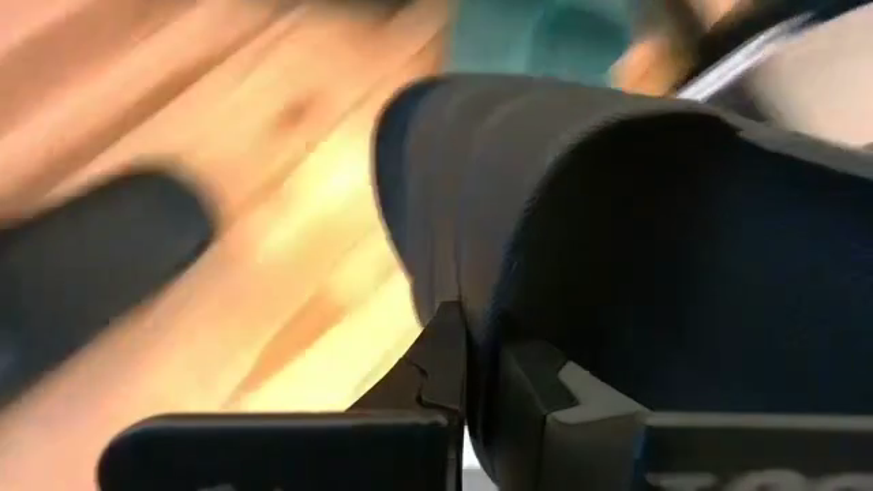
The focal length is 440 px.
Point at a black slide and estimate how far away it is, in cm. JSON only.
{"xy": [98, 251], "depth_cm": 31.4}
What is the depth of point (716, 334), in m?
0.135
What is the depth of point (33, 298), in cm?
29.5
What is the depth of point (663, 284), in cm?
14.5
